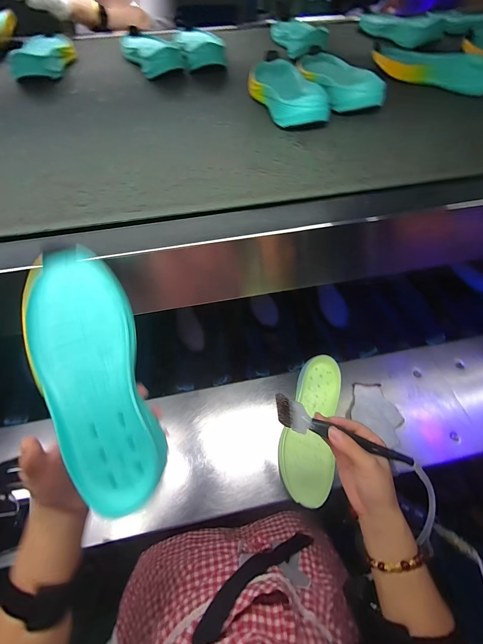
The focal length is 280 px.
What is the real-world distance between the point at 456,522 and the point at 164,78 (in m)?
1.47

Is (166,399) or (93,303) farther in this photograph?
(166,399)

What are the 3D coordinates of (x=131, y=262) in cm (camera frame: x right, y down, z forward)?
(-26.4, -14.4, 67.5)

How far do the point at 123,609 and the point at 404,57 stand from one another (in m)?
1.10

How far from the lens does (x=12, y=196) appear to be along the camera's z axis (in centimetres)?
32.1

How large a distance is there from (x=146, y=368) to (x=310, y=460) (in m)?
0.47

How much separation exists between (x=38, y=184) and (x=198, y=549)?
1.883ft

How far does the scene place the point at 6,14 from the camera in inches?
23.93

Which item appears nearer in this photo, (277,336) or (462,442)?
(462,442)

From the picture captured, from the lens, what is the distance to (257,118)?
0.44m

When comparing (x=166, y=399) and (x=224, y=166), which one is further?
(x=166, y=399)

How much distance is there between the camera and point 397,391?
24.37 inches

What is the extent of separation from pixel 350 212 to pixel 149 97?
443 millimetres

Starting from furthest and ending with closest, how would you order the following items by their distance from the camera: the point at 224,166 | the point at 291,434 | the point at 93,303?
the point at 291,434
the point at 224,166
the point at 93,303

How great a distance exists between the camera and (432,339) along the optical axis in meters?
0.76

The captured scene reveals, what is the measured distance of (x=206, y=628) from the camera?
0.33 metres

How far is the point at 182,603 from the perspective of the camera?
0.37 m

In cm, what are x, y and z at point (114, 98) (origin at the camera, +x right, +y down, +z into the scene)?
(-22.0, -38.7, 48.7)

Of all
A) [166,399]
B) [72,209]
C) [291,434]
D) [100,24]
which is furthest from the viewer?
[100,24]

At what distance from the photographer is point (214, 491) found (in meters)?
0.52

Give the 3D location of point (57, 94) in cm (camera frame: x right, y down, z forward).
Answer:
(-32.7, -40.4, 49.9)

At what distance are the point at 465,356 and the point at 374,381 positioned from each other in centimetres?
25.7

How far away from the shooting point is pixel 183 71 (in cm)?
53.4
